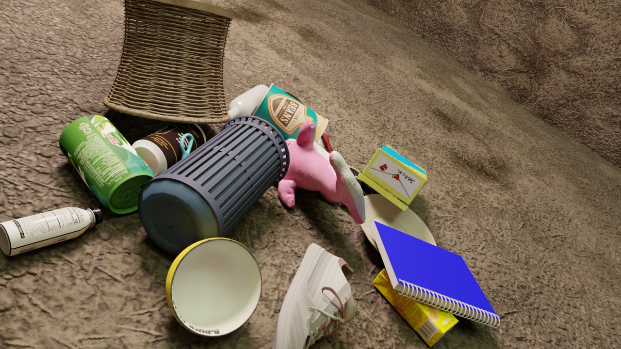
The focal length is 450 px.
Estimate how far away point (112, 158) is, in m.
0.617
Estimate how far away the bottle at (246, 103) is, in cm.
101.6
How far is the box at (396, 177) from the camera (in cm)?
96.5
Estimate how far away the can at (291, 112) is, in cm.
96.8
